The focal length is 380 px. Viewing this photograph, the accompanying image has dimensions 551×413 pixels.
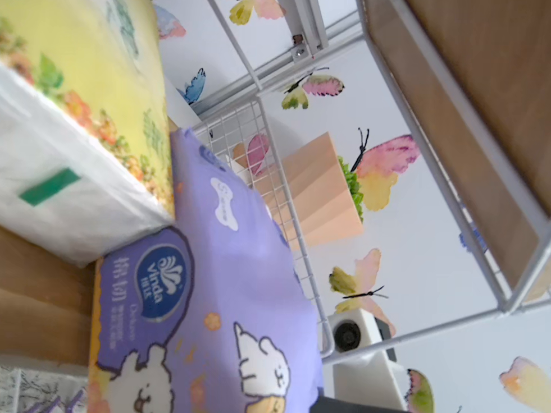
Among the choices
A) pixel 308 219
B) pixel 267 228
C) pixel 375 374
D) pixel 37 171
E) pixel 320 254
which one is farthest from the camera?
pixel 320 254

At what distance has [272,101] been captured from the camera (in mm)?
720

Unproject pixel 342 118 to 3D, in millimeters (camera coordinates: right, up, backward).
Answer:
(108, 135, -674)

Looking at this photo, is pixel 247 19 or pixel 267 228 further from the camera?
pixel 247 19

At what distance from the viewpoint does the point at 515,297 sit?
167 millimetres

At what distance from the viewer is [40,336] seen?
114 millimetres

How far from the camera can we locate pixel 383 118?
652 millimetres

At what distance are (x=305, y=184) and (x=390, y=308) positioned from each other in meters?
0.242

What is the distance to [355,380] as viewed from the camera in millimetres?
227

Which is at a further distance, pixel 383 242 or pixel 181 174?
pixel 383 242

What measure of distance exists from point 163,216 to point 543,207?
0.392ft

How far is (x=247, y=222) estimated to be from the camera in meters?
0.148

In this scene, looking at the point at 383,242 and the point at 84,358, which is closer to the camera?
the point at 84,358

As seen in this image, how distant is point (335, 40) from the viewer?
0.661 metres

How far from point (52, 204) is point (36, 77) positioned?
0.042 metres

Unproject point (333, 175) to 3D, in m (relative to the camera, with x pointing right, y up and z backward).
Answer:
(0.068, 0.033, -0.486)

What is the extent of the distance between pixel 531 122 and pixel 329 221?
14.91 inches

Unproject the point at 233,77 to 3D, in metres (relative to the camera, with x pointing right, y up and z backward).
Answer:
(-0.079, 0.209, -0.685)

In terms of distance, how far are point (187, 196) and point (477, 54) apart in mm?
105

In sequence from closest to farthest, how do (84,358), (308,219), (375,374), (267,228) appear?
(84,358) < (267,228) < (375,374) < (308,219)

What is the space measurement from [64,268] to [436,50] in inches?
6.72

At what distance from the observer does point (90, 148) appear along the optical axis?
101 mm

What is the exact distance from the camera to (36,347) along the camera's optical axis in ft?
0.365
